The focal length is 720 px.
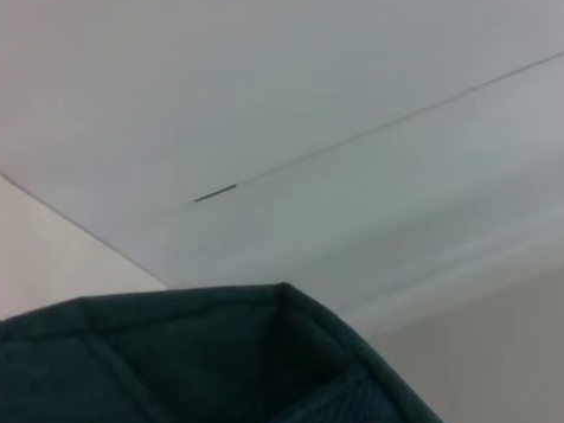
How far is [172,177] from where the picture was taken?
62.8 cm

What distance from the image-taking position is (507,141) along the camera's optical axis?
2.497 ft

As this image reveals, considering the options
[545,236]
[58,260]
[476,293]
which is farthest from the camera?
[476,293]

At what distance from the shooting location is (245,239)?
0.813 meters

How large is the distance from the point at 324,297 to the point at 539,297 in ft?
1.783

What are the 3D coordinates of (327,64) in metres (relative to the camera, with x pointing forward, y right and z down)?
(0.533, 0.034, -0.108)

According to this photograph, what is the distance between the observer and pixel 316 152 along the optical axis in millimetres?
658

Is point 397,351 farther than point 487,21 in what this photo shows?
Yes

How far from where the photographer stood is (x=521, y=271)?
135.2 centimetres

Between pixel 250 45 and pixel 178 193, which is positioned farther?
pixel 178 193

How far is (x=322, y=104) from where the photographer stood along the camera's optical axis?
585 mm

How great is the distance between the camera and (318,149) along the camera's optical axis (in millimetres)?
657

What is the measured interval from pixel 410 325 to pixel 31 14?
1.190 m

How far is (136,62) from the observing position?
471 millimetres

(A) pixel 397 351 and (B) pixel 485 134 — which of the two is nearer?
(B) pixel 485 134

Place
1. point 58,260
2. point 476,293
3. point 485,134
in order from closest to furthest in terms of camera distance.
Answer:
point 58,260, point 485,134, point 476,293

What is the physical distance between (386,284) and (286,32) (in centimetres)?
73.3

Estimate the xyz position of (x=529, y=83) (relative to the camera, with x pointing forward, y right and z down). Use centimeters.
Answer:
(65.2, 22.3, -11.6)

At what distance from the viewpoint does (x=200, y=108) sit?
540 mm

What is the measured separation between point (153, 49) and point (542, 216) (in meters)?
0.750

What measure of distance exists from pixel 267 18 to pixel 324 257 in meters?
0.517

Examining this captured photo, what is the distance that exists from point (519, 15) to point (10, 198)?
40.8 cm

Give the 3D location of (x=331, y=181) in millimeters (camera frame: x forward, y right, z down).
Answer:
(729, 50, -30)
